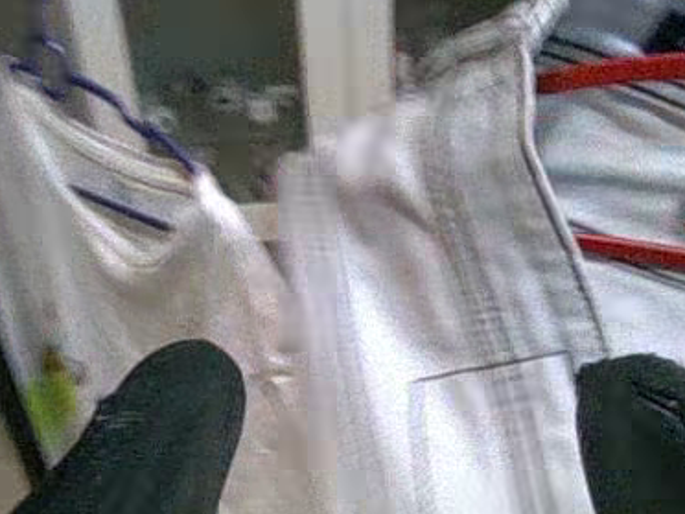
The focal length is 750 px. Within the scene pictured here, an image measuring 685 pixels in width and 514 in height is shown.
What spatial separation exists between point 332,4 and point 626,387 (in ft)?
3.124

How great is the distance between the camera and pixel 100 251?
1.641 ft

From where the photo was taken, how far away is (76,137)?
1.568 ft

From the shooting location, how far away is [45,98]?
0.481 metres

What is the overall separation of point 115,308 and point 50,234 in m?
0.072

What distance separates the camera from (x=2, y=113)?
1.644ft

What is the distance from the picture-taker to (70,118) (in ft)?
1.572

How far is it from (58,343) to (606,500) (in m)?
0.560

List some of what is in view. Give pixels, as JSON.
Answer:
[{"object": "purple hanger", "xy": [133, 116]}]

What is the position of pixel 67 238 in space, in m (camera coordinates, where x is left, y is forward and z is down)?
(0.189, 0.518, -0.012)

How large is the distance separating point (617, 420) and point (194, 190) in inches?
14.44

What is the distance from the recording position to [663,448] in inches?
2.93

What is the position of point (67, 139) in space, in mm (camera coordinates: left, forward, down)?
(174, 482, -74)

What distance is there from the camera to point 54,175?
50.0 centimetres

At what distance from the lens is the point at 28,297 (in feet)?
1.937
